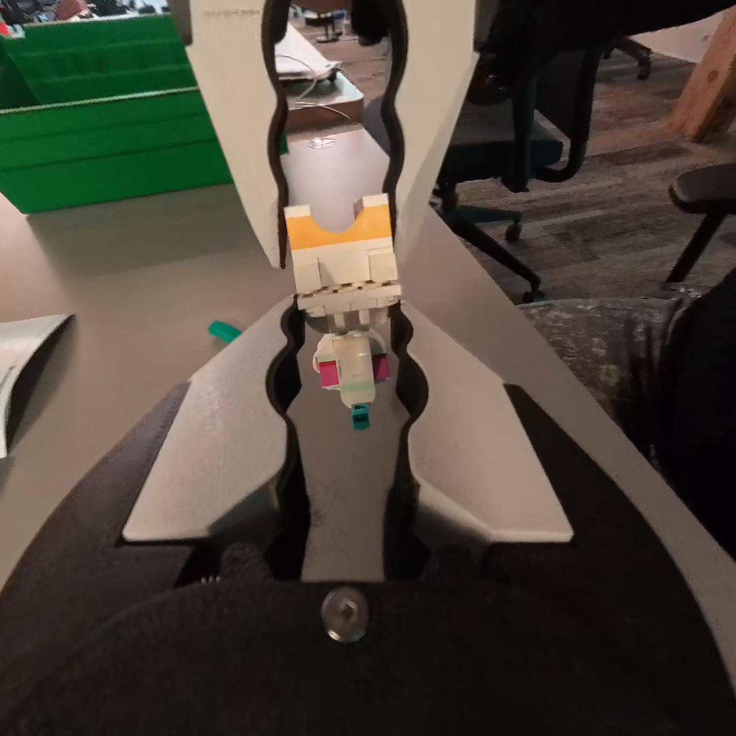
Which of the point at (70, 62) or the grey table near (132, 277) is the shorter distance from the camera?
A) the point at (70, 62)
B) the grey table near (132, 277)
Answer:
B)
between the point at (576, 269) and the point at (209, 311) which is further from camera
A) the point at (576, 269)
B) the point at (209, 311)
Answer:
A)
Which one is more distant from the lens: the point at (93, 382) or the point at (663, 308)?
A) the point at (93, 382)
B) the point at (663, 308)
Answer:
B)
